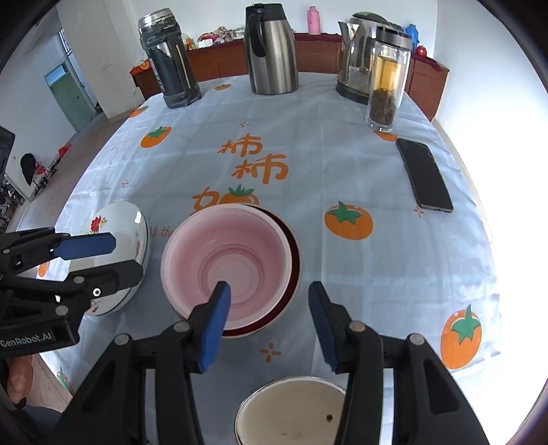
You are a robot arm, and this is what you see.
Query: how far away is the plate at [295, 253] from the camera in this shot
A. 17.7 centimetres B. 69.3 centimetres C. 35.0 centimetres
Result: A
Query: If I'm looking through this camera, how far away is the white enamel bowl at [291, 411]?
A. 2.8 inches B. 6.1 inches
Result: B
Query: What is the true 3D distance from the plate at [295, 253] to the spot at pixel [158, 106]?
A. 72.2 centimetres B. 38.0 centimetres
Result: A
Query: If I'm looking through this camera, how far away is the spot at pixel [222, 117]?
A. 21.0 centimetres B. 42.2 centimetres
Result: B
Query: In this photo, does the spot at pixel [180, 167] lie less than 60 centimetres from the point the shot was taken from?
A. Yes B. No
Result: A
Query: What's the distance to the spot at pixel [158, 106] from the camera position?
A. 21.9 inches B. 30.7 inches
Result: A
